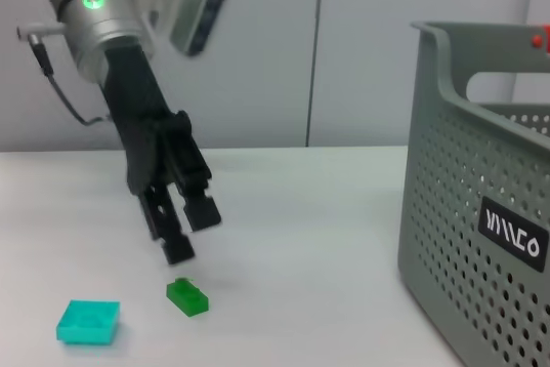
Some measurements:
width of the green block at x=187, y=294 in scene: 0.020 metres
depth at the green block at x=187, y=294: 0.432 metres
